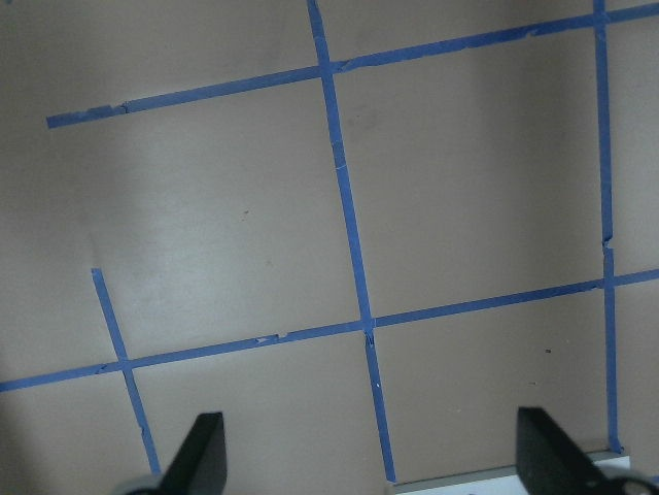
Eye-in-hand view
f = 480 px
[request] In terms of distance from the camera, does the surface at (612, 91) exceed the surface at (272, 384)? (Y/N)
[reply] N.
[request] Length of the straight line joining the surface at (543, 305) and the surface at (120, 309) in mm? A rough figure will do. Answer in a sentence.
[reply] It's about 413 millimeters.
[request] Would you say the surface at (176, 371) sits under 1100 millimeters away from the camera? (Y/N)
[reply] Y.
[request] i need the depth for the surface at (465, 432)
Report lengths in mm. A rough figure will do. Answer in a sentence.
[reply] The depth is 503 millimeters.
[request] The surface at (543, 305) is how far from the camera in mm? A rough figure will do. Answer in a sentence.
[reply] The camera is 468 millimeters from the surface at (543, 305).
